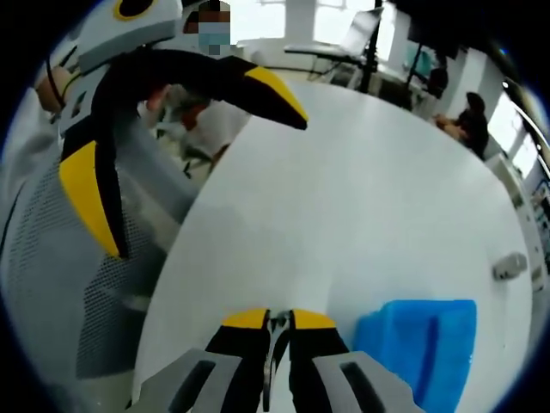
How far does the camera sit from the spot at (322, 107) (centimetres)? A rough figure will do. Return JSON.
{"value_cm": 32}
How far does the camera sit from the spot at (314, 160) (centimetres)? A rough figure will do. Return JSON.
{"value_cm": 22}
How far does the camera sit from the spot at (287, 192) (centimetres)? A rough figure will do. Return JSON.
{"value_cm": 19}
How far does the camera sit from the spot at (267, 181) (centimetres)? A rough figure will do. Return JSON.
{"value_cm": 20}
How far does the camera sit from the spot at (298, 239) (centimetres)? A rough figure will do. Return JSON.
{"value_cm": 17}
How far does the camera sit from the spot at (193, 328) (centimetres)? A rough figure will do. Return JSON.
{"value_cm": 12}
